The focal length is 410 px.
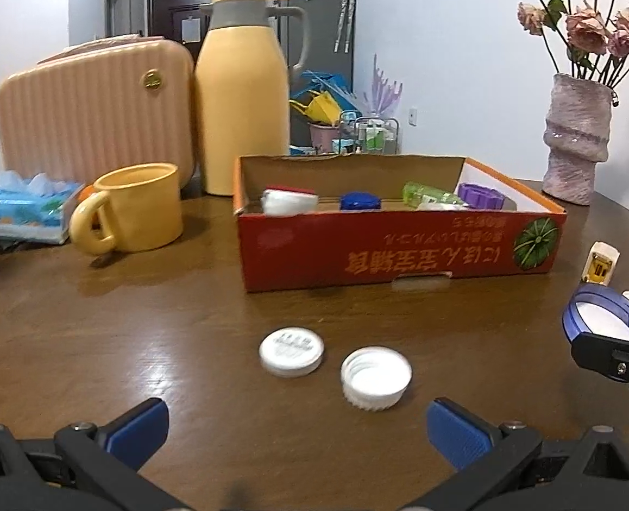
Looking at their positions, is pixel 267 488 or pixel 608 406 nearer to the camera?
pixel 267 488

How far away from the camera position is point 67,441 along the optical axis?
0.244 ft

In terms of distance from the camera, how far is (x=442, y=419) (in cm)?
12.1

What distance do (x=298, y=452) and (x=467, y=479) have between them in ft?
0.49

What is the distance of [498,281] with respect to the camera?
37.2 cm

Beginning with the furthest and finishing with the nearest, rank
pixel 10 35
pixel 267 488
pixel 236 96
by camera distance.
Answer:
pixel 10 35
pixel 236 96
pixel 267 488

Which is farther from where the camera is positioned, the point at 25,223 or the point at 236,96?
the point at 236,96

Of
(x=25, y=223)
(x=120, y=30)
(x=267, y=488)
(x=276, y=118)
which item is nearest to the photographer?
(x=267, y=488)

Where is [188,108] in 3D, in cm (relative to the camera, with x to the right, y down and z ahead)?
(-17.3, -21.0, 52.5)

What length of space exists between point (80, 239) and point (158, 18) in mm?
4758

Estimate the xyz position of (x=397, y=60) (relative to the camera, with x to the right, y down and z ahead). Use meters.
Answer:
(0.463, -1.098, 2.058)

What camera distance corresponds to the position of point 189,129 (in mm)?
538

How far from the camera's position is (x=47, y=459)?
0.07 meters

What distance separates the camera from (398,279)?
0.37 meters

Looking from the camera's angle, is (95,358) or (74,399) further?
(95,358)

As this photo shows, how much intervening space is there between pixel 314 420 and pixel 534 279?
28.8 centimetres

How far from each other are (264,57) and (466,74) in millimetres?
1189

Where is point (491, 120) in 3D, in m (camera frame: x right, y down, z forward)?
(0.624, -0.491, 1.289)

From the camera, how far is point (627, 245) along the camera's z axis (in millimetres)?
496

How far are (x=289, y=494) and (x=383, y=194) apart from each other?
0.45 m

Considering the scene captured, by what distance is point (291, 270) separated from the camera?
335 millimetres

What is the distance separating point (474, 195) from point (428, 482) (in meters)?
0.31

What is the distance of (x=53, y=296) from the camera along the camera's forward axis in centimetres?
32.9
